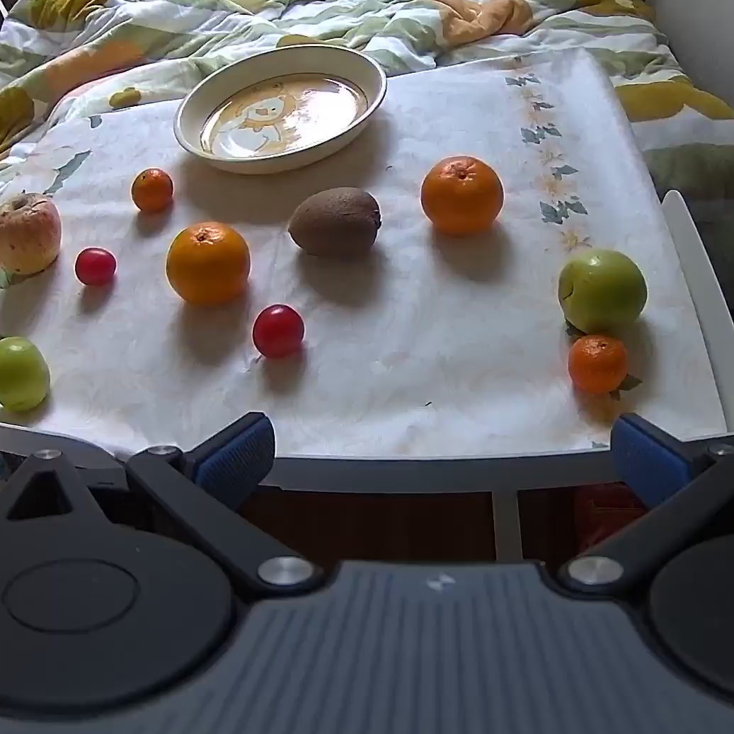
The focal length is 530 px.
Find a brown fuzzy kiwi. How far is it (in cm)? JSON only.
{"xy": [335, 219], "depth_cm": 33.3}
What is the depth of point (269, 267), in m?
0.353
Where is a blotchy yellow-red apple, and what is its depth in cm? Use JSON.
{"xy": [24, 234], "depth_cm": 31.6}
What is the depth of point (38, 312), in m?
0.330
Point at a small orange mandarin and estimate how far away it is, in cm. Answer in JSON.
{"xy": [152, 188], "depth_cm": 37.5}
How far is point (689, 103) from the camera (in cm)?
62.4
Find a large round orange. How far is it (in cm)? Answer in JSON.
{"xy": [463, 195], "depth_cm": 34.3}
